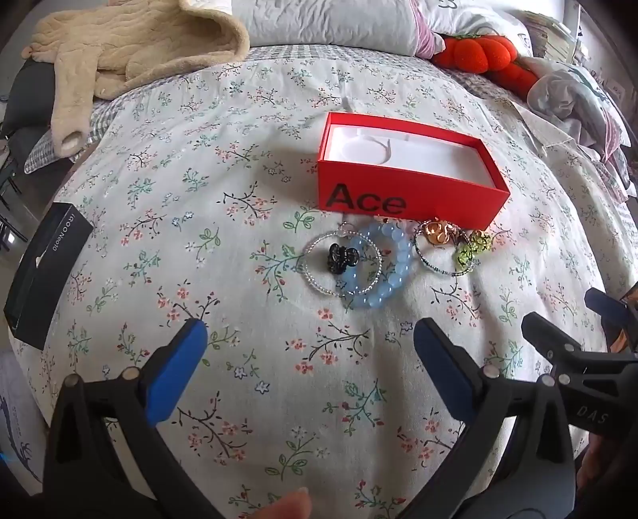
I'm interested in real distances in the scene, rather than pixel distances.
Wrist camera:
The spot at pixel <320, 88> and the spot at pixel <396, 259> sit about 357 mm from each other.
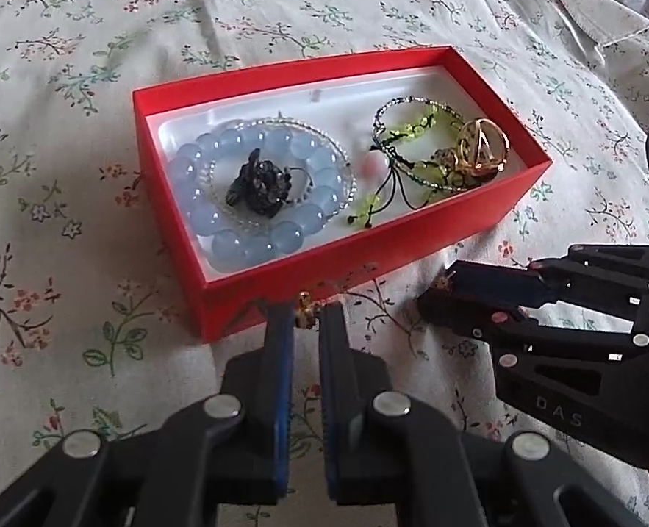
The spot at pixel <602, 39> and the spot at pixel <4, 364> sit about 638 mm from each other.
